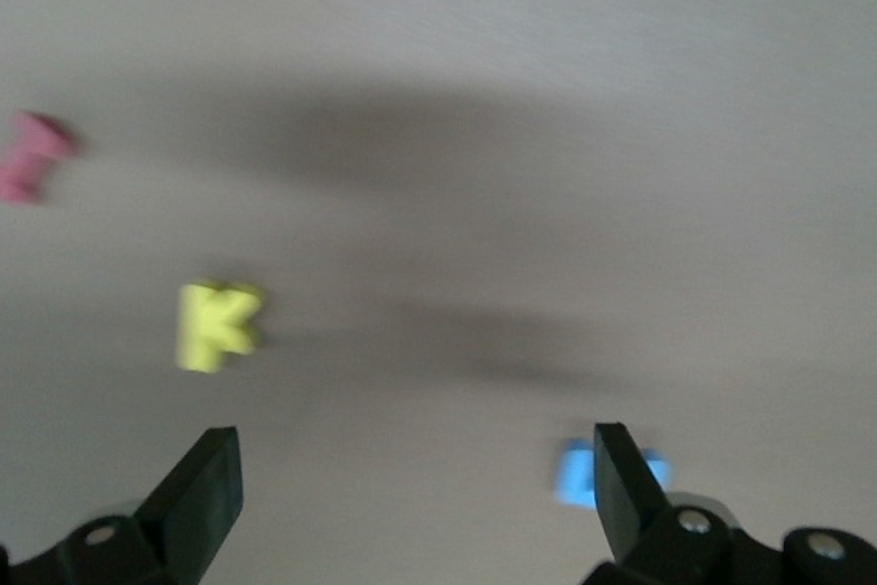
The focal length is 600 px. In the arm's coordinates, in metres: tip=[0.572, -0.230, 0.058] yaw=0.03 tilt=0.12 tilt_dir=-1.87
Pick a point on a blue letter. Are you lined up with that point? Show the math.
Blue letter: at (579, 475)
Going straight down, the gripper lands at: (433, 338)
Offset right in the image ≈ 0.055 m
Offset up in the image ≈ -0.055 m
Image right, in the arm's axes = (cos(yaw), sin(yaw)) = (cos(0.03), sin(0.03)) = (1.000, 0.030)
Image up, in the arm's axes = (-sin(yaw), cos(yaw)) = (-0.030, 1.000)
Move = offset right · image right + offset up · image up = 0.055 · (1.000, 0.030) + (-0.055) · (-0.030, 1.000) = (0.057, -0.053) m
Target = tip + move = (0.572, -0.230) + (0.057, -0.053) = (0.629, -0.283) m
Length of the move = √(0.057² + (-0.053)²) = 0.078 m
Lined up (within 0.02 m)? 0.078 ≥ 0.02, so no
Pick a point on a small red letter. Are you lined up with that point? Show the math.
Small red letter: at (24, 159)
Going straight down, the gripper lands at: (433, 338)
Offset right in the image ≈ -0.144 m
Offset up in the image ≈ 0.068 m
Image right, in the arm's axes = (cos(yaw), sin(yaw)) = (cos(0.03), sin(0.03)) = (1.000, 0.030)
Image up, in the arm's axes = (-sin(yaw), cos(yaw)) = (-0.030, 1.000)
Move = offset right · image right + offset up · image up = -0.144 · (1.000, 0.030) + 0.068 · (-0.030, 1.000) = (-0.146, 0.064) m
Target = tip + move = (0.572, -0.230) + (-0.146, 0.064) = (0.426, -0.166) m
Length of the move = √((-0.146)² + 0.064²) = 0.159 m
Lined up (within 0.02 m)? 0.159 ≥ 0.02, so no
